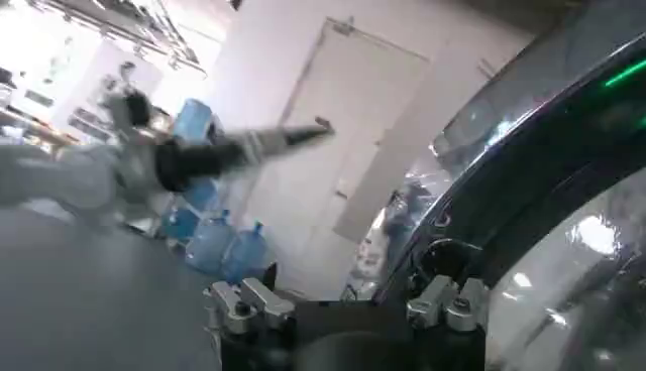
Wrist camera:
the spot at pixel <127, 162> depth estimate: 0.37 meters
